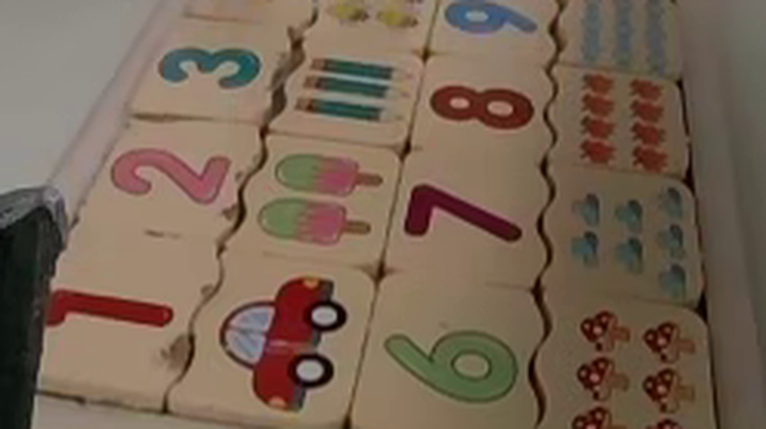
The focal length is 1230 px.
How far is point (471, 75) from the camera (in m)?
0.266
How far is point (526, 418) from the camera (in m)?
0.189
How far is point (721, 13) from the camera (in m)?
0.304
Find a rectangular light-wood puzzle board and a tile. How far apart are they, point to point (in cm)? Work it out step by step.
Rectangular light-wood puzzle board: at (406, 254), depth ≈ 21.8 cm
Tile: at (446, 368), depth ≈ 19.6 cm
Offset across the image ≈ 1.7 cm
Depth offset = 21.8 - 19.6 = 2.2 cm
Distance = √(offset across the image² + depth offset²) = √(1.7² + 2.2²) = 2.8 cm
